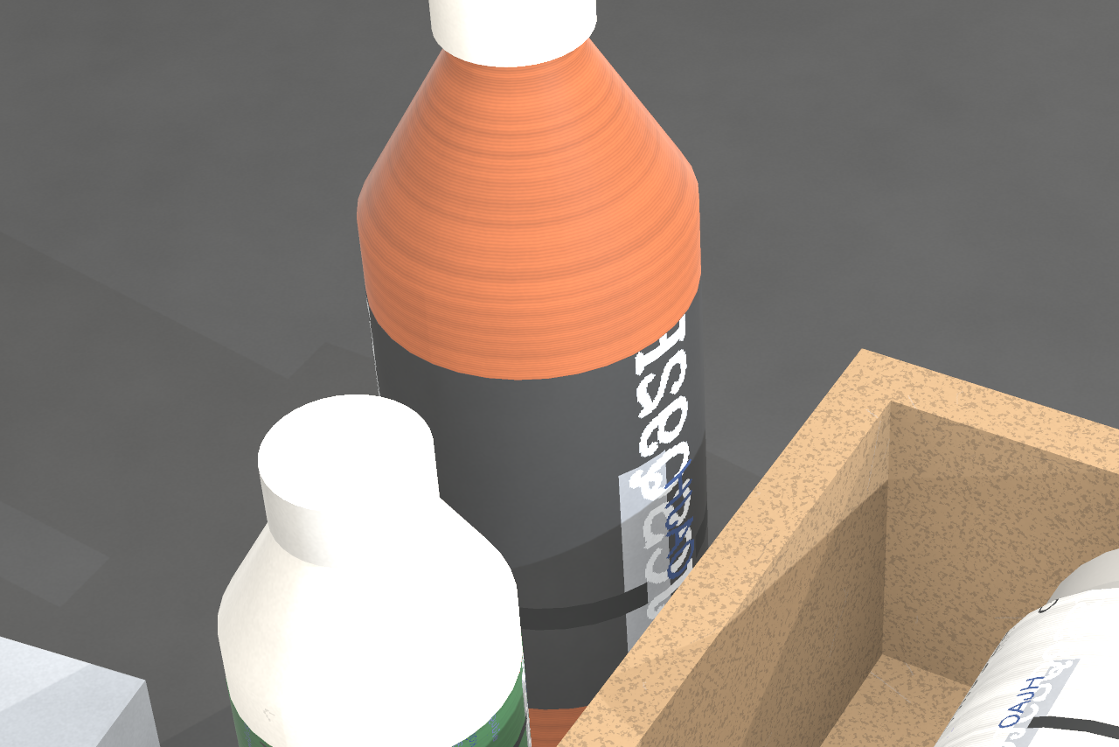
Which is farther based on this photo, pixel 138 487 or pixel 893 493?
pixel 138 487

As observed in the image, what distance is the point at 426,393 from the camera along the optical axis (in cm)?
50.8

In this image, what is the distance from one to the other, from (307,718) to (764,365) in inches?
9.02

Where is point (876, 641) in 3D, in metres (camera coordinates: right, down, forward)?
(0.068, 0.057, 0.570)

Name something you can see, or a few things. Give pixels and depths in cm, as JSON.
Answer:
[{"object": "bottle", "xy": [547, 328], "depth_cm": 48.8}]

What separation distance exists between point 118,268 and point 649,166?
0.25m

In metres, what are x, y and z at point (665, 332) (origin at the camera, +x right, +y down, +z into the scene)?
(0.020, -0.008, 0.504)

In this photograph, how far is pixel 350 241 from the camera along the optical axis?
70.7 centimetres

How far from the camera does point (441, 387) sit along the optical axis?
504mm

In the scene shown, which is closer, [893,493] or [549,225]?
[549,225]

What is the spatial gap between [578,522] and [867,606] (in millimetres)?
74

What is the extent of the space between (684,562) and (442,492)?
0.184ft

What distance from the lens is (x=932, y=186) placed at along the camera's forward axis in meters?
0.71

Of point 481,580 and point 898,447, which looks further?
point 898,447

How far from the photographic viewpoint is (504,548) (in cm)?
52.5

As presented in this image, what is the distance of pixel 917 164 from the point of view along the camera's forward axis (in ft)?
2.36

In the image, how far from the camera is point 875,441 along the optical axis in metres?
0.53

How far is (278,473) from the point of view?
0.45 m
